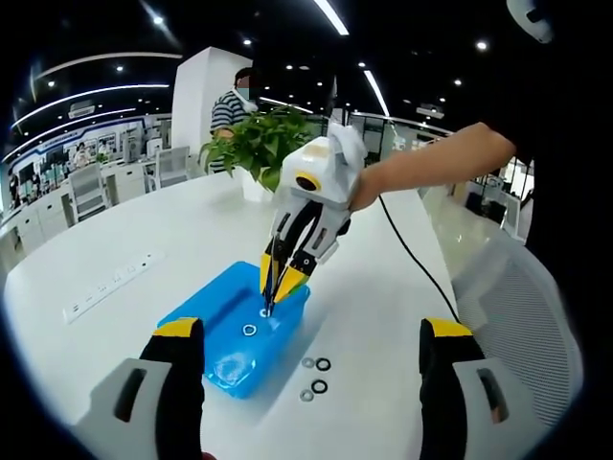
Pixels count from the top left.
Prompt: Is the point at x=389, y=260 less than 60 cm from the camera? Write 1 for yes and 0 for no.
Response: 1

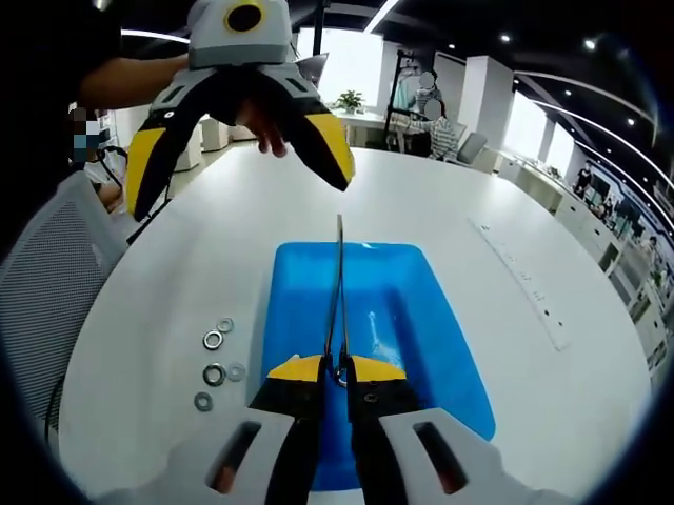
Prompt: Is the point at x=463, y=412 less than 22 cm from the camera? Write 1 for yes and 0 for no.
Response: 1

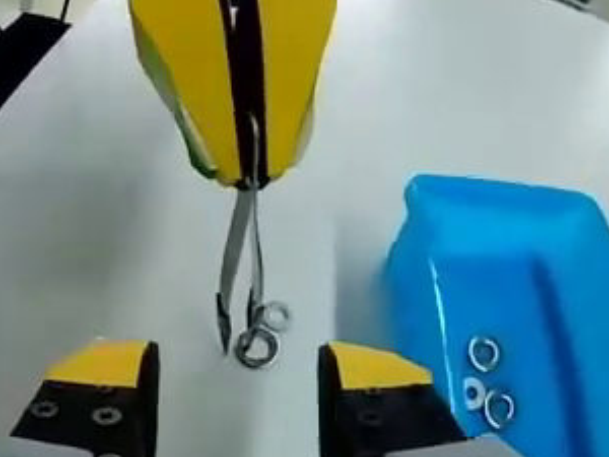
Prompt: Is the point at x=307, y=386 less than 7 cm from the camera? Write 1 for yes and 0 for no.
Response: 0

